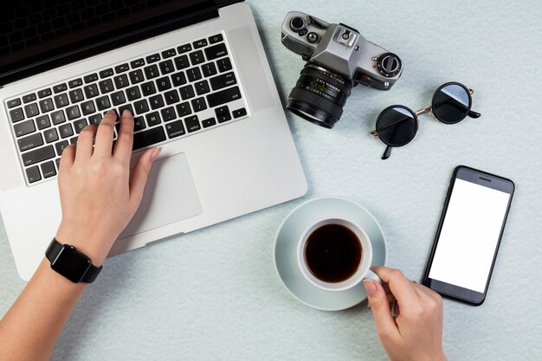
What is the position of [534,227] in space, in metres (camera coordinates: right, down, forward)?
(0.40, 0.07, 0.77)

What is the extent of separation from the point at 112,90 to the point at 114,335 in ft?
1.24

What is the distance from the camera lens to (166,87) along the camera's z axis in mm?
747

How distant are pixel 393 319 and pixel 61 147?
0.54m

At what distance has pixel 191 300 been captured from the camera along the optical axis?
778 millimetres

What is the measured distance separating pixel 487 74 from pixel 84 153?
2.03 feet

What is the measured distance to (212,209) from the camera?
0.75 meters

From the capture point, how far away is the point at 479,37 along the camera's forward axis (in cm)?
78

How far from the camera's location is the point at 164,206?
753 millimetres

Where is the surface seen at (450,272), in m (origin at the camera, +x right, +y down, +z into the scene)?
(0.27, 0.14, 0.76)

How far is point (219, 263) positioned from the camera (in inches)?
30.7

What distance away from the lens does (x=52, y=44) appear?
754mm

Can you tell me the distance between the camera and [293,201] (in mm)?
778

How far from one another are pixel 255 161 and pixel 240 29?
199mm

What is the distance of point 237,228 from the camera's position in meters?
0.78

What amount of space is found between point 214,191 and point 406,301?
0.31 meters

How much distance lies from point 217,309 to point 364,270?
240 millimetres

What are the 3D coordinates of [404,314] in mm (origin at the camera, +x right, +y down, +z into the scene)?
(178, 179, 672)
